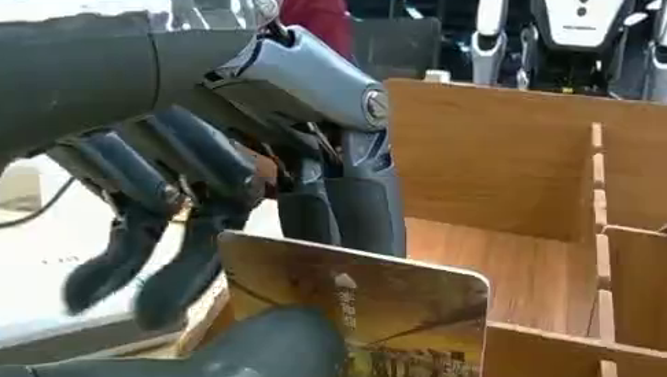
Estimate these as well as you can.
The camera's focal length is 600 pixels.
**Question:** Tell me the distance between the camera and the surface at [408, 155]. Report lengths in cm.
**Answer:** 26

**Question:** Tell me the distance between the camera and the surface at [437, 244]. Report lengths in cm.
**Answer:** 25

**Question:** Tell me the distance between the camera and the surface at [542, 252]. Report lengths in cm.
**Answer:** 25

**Question:** Tell me the distance between the camera and the surface at [601, 115]. Report lengths in cm.
**Answer:** 24

**Question:** Estimate how far the surface at [437, 244] lies from the surface at [601, 115] in the physical scene. Report lengths in cm.
**Answer:** 8

**Question:** What's the distance between the surface at [542, 252] and the surface at [408, 155]? Report lengths in cm.
**Answer:** 7

